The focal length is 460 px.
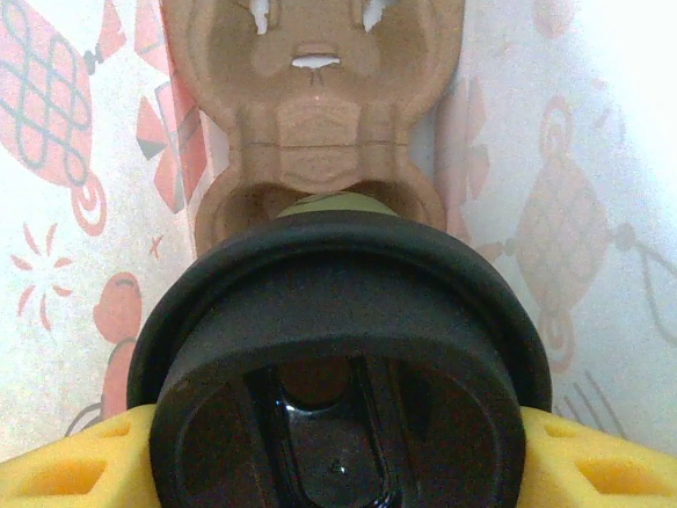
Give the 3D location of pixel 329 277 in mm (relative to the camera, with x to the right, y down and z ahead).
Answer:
(-1, 4, 76)

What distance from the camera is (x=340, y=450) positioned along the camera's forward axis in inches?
3.27

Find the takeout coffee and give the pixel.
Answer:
[332,389]

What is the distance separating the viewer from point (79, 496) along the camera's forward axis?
6.0 cm

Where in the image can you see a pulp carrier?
(314, 100)

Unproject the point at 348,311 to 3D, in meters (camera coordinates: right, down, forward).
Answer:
(0.001, 0.009, 0.068)

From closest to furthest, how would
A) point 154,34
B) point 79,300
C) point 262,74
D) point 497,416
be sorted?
1. point 497,416
2. point 79,300
3. point 154,34
4. point 262,74

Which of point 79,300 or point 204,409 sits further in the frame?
point 79,300

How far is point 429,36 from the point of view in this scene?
0.171 meters

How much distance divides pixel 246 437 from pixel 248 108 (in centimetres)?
13.7

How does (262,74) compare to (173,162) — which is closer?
(173,162)

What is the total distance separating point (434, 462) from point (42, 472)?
6.5 centimetres

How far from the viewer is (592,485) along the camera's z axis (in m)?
0.066

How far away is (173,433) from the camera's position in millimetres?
71

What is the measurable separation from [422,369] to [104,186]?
0.096m

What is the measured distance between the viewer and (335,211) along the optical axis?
8.3 centimetres

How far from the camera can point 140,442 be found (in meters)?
0.076

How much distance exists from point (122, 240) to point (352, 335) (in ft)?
0.300

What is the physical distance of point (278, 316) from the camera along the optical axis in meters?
0.069
